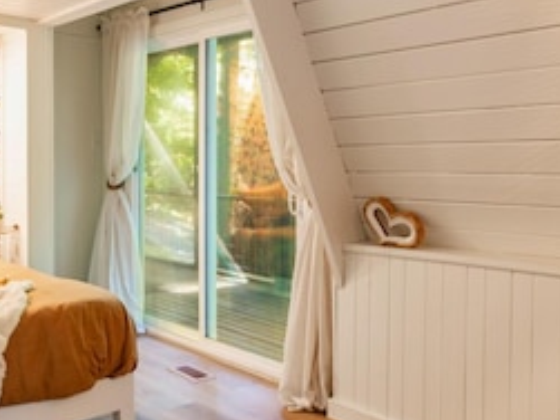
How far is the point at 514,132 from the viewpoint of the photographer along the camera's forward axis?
7.31 ft

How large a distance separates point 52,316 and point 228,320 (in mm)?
1707

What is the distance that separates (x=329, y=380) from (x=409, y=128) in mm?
1317

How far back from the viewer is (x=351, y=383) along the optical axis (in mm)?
2990

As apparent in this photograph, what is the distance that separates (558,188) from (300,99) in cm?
106

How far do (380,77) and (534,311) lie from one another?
40.4 inches

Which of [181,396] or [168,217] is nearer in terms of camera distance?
[181,396]

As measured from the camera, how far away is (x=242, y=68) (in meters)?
3.77

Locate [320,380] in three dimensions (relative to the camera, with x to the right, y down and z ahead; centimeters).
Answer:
(19, 80, 312)

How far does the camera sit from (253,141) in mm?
3773

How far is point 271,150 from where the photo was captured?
3.48 meters

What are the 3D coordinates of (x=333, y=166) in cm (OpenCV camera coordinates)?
(24, -20, 288)

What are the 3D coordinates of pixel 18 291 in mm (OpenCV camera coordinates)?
(-1015, 311, 2555)

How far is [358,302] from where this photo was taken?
294cm

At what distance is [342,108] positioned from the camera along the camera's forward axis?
8.91 ft

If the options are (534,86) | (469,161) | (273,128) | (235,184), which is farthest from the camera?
(235,184)

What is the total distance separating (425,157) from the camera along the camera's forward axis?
8.42 feet

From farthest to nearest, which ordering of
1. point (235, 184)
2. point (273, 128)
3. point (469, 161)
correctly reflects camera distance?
1. point (235, 184)
2. point (273, 128)
3. point (469, 161)

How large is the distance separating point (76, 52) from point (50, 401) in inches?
105

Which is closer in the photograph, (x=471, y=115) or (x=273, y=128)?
(x=471, y=115)

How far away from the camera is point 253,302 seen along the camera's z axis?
3.88 m

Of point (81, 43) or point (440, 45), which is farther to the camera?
point (81, 43)

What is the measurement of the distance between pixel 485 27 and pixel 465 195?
755 millimetres
